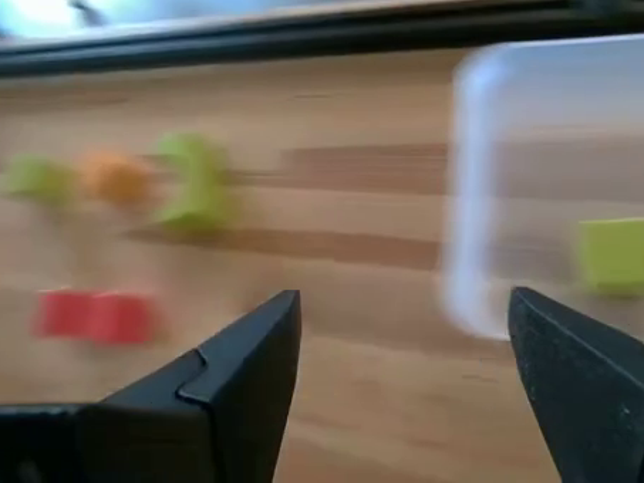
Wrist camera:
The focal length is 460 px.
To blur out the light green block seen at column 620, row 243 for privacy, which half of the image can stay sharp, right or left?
left

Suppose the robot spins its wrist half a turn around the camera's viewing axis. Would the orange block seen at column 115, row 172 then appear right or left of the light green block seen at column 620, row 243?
right

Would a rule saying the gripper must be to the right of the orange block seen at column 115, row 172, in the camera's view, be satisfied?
yes

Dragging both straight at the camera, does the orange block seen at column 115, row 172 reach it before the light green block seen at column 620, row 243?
no

